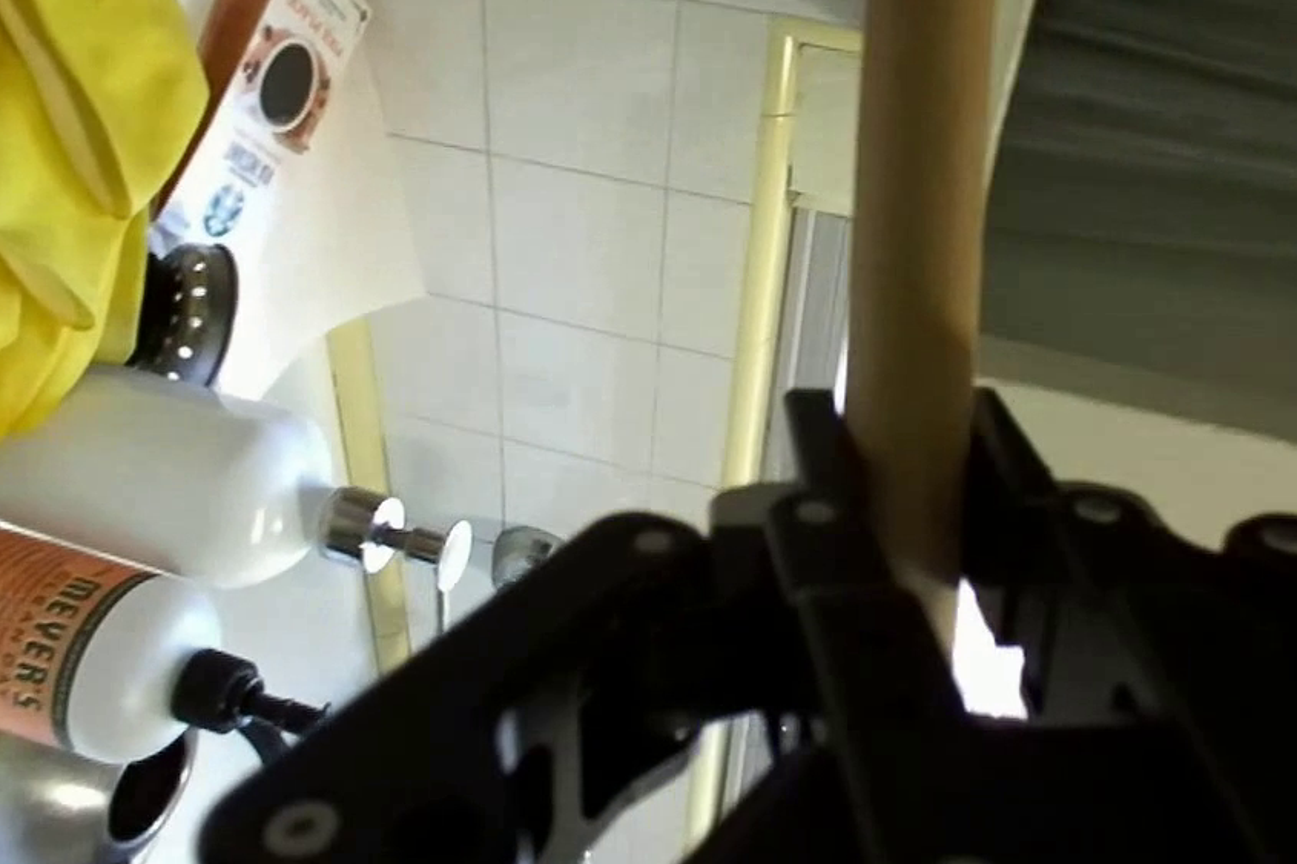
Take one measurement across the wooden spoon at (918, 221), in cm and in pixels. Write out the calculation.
Real size ≈ 1.8 cm
Opposite edges: (853, 217), (982, 225)
Apparent size = √((982 − 853)² + (225 − 217)²) = 129 px
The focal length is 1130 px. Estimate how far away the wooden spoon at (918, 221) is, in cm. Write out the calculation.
Depth = focal length × real size ÷ apparent size = 1130 × 1.8 ÷ 129 = 15.8 cm
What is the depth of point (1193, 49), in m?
0.369
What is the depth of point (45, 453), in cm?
43.7
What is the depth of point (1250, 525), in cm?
12.5
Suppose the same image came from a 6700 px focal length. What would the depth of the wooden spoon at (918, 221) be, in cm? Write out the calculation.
Depth = focal length × real size ÷ apparent size = 6700 × 1.8 ÷ 129 = 93.5 cm
